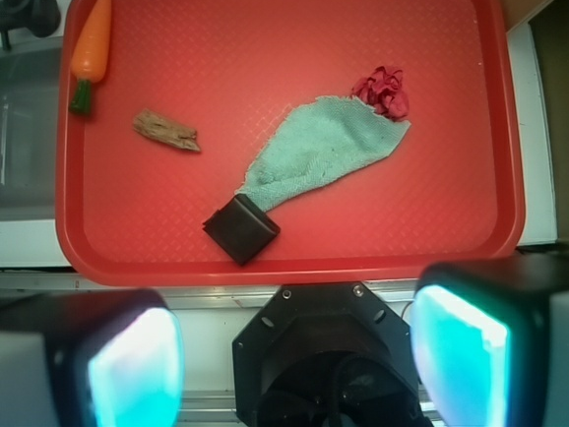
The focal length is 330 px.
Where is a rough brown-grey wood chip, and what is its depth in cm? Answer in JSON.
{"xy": [166, 132], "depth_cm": 27.1}
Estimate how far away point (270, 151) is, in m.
0.280
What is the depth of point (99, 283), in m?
0.267
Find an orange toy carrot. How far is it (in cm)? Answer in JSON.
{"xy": [91, 41], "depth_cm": 27.4}
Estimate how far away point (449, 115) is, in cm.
29.3
